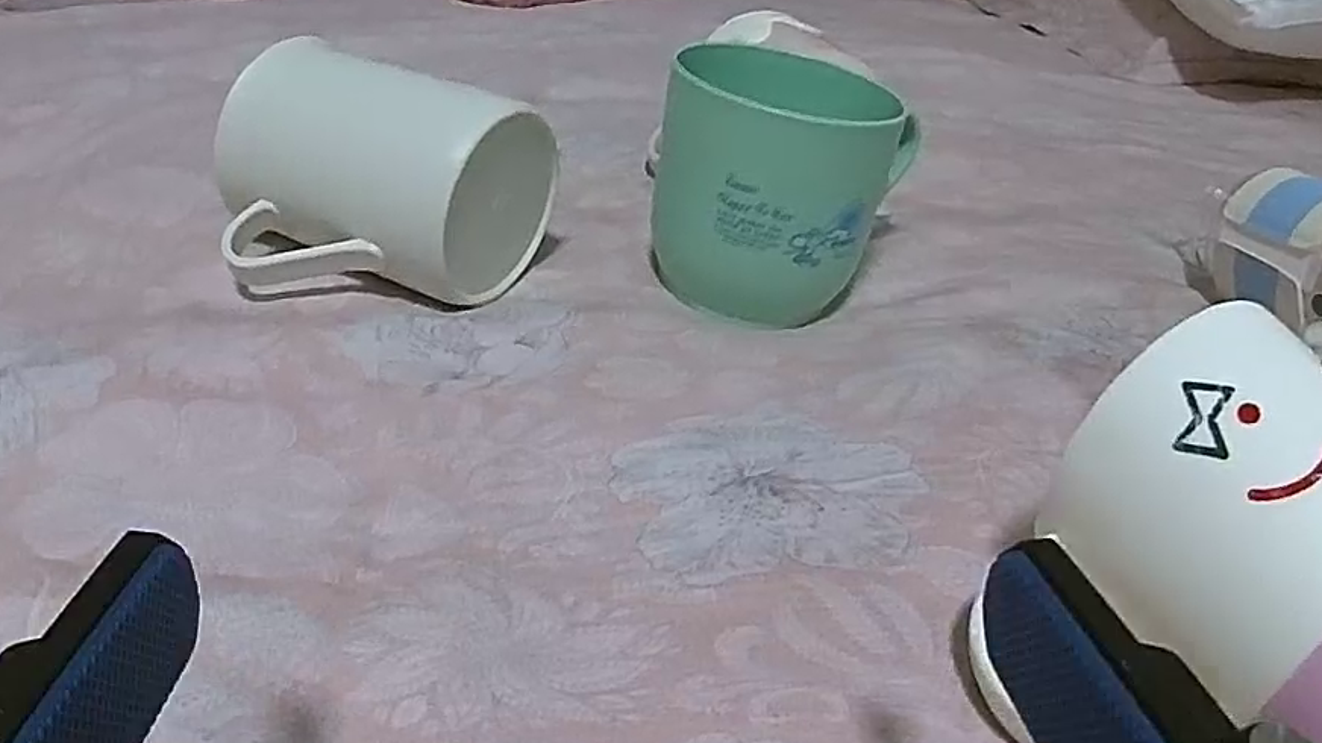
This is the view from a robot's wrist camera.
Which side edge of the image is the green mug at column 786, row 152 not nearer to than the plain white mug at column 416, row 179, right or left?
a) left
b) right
a
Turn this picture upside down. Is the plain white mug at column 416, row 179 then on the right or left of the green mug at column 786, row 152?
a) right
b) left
a
